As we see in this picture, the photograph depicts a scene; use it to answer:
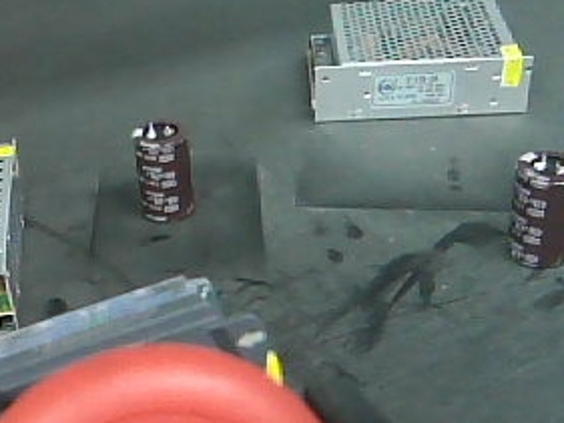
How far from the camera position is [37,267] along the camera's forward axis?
52.0 centimetres

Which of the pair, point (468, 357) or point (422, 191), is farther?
point (422, 191)

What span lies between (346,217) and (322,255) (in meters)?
0.037

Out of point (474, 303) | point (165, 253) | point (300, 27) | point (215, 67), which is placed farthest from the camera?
point (300, 27)

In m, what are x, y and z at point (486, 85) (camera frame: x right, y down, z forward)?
(0.123, -0.077, 0.625)

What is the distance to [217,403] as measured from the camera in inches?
3.55

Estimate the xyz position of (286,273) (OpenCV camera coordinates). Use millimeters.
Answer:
(2, 32, 509)

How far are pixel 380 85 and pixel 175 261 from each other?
0.188 meters

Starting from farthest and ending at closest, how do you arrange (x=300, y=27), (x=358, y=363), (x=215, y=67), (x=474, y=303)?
1. (x=300, y=27)
2. (x=215, y=67)
3. (x=474, y=303)
4. (x=358, y=363)

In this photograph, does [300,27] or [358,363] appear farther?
[300,27]

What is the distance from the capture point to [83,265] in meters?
0.520

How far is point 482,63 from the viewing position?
617 millimetres

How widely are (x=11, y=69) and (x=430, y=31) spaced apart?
0.306 meters

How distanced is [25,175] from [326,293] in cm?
21.6

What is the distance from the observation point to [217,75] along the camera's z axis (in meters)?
0.702

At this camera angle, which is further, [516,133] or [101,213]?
[516,133]

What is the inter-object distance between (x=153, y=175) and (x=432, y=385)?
0.618 ft

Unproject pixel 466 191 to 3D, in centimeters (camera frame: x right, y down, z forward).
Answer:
(10.1, -1.1, 56.6)

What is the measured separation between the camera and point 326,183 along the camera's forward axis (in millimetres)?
579

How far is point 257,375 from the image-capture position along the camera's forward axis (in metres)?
0.096

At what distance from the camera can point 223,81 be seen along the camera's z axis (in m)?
0.693

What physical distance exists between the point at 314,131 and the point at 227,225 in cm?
11.3

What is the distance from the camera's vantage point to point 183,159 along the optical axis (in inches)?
21.09
